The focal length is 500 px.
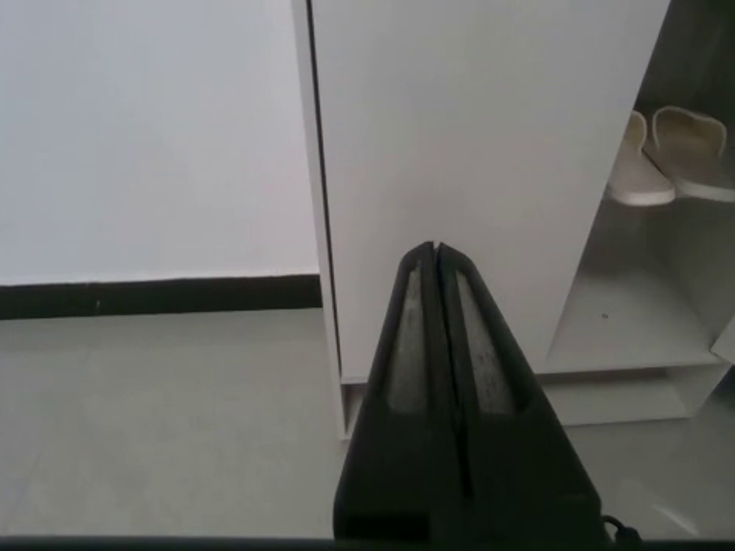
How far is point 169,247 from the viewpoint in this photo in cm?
77.0

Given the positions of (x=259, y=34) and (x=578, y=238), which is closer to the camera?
(x=578, y=238)

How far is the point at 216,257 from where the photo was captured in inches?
30.93

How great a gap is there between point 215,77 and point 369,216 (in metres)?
0.332

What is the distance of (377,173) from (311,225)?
1.241 feet

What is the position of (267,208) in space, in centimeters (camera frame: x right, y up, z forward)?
(-14.5, 9.7, 73.4)

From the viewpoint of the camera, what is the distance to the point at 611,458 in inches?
25.76

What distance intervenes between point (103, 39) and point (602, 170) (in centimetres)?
55.6

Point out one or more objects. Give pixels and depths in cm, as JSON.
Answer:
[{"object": "floor", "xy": [107, 414], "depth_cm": 71.7}]

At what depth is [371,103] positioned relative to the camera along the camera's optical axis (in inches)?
13.80

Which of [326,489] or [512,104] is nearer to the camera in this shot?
[512,104]

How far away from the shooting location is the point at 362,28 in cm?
31.8

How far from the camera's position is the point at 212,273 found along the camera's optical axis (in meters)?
0.804

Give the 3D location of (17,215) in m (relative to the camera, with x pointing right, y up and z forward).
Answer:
(-0.493, 0.085, 0.727)

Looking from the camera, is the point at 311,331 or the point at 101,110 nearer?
the point at 101,110

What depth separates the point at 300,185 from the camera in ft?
2.313

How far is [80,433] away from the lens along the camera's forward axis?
2.287 ft

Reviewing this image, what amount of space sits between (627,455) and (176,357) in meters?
0.671
